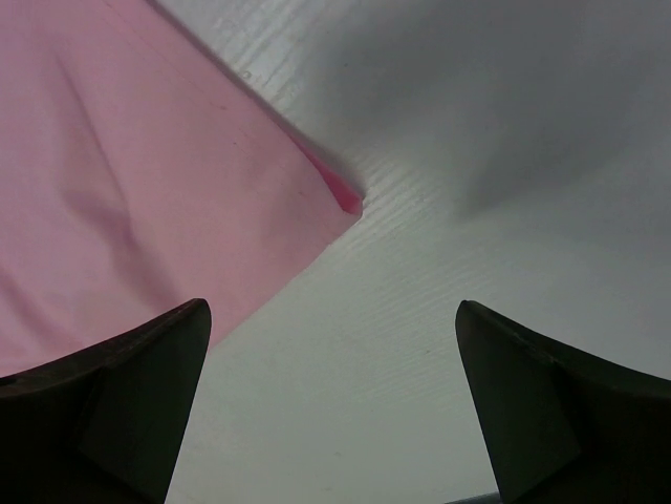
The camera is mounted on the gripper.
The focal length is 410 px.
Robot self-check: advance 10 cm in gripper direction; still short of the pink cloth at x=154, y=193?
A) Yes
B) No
B

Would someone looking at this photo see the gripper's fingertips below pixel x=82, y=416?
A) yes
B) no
B

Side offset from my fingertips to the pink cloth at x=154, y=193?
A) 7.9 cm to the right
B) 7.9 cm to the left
B

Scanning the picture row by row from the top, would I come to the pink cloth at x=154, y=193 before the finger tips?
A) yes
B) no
A

